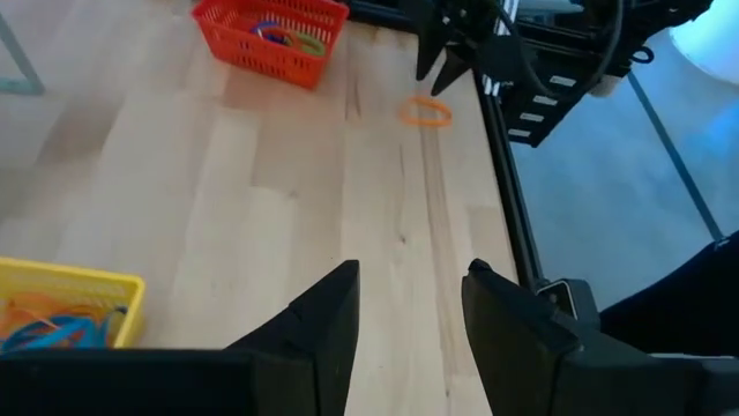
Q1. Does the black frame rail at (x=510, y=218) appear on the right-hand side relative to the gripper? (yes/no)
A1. Yes

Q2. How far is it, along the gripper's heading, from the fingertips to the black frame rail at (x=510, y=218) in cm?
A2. 29.9 centimeters ahead.

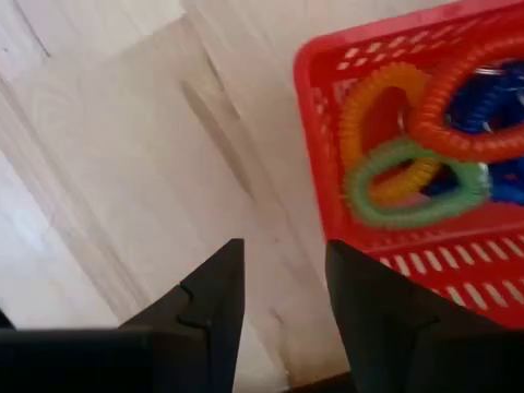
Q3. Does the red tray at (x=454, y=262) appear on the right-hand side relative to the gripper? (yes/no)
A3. Yes

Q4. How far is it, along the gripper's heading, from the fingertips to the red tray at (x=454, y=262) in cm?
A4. 4.4 centimeters ahead.

